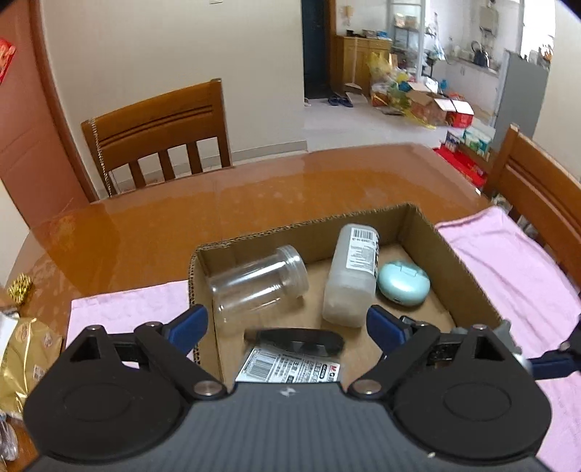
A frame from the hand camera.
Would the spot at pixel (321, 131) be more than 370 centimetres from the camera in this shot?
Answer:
No
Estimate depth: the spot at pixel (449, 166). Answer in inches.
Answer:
19.3 inches
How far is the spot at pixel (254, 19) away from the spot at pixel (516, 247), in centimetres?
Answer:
181.9 centimetres
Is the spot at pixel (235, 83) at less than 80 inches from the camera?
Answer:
Yes
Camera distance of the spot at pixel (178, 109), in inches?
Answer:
23.1 inches
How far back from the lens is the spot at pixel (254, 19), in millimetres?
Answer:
1274 millimetres
